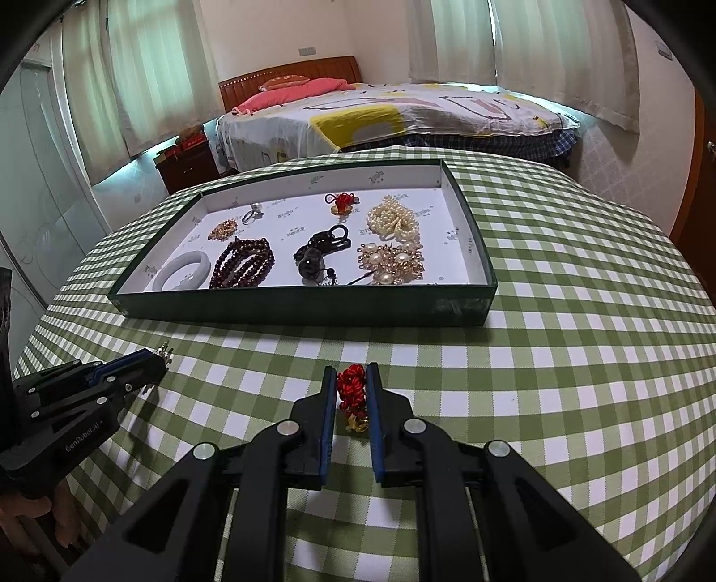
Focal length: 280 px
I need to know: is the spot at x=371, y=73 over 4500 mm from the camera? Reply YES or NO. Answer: NO
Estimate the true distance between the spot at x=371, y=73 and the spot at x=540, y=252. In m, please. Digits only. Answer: 2.815
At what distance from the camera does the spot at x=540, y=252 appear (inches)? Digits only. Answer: 7.6
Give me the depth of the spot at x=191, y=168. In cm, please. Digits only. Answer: 167.3
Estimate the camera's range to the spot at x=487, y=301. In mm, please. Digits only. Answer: 137
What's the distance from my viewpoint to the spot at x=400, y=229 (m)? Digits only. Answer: 0.225
